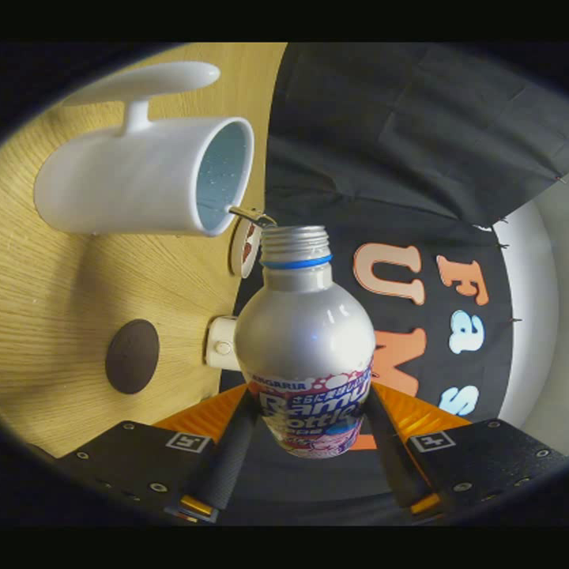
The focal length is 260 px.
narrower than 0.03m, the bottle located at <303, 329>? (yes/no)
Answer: No.
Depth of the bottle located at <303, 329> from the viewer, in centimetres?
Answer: 9.6
